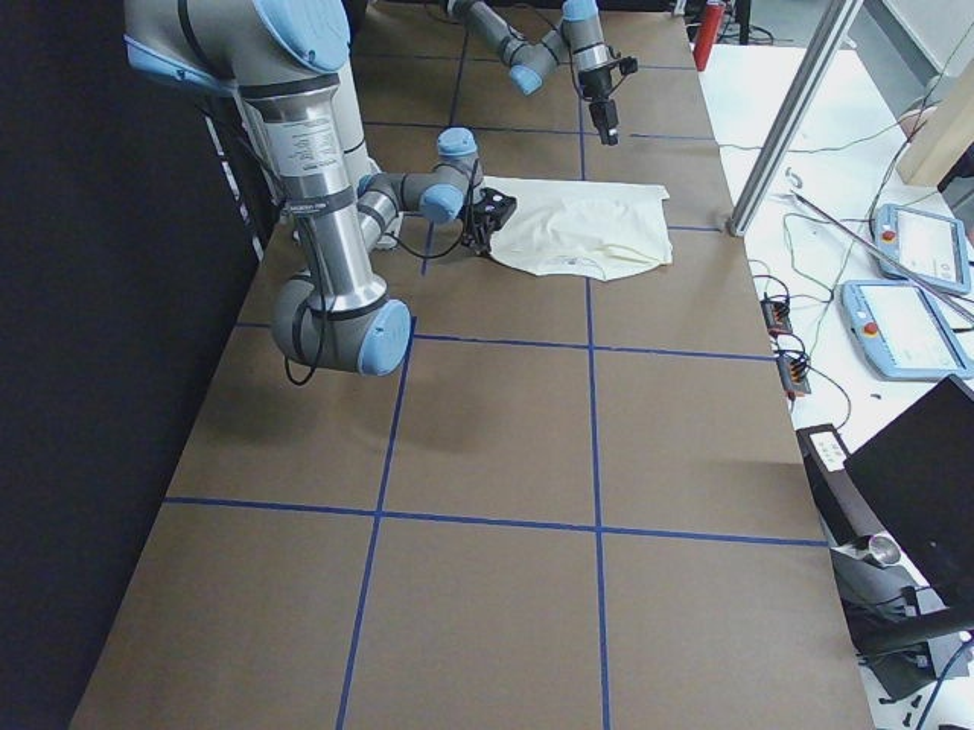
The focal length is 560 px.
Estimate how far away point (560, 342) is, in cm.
124.0
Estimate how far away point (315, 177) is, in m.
0.695
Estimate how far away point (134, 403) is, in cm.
100.2
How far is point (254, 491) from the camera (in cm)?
104.1
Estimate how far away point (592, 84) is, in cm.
132.1
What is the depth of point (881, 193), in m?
1.684
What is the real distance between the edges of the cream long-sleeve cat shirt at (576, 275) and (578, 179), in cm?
32.3
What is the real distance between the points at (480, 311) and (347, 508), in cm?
52.1
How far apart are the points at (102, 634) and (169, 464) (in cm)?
30.8
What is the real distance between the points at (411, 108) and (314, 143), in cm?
120.6
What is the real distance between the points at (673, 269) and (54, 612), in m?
1.362
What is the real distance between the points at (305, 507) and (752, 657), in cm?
78.9
